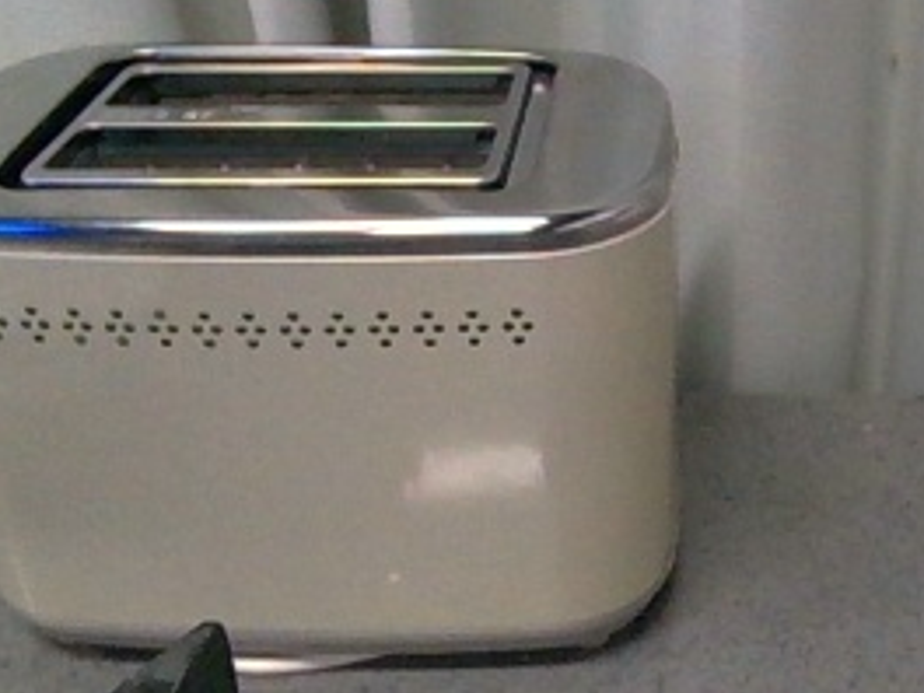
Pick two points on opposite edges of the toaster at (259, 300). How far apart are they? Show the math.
True size ~ 22.1 cm
Edge pixels: (259, 47), (259, 656)
Apparent size = 656 - 47 = 609 px
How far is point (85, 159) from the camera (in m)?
0.441
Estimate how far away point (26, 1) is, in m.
0.562
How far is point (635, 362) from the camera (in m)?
0.448
